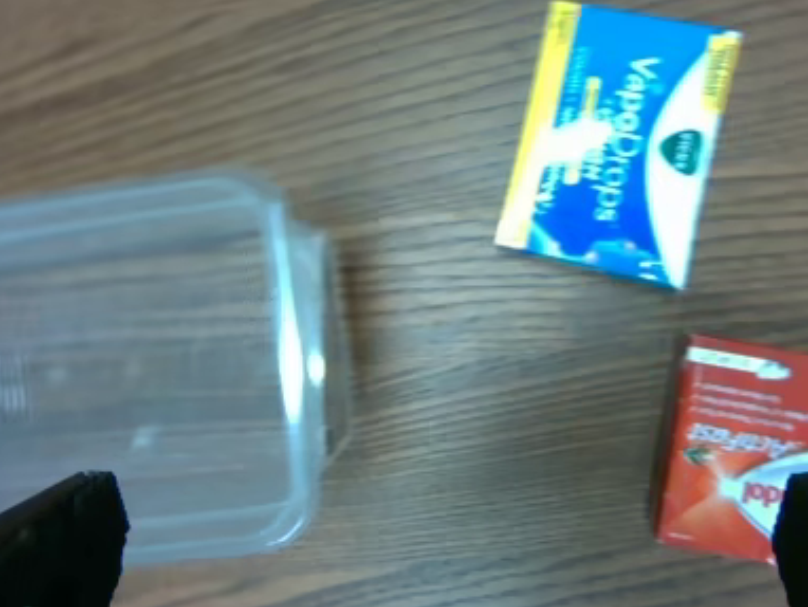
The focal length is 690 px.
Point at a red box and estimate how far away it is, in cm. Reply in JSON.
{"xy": [768, 400], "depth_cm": 27.7}
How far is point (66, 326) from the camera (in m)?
0.35
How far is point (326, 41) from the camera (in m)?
0.34
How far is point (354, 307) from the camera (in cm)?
33.3
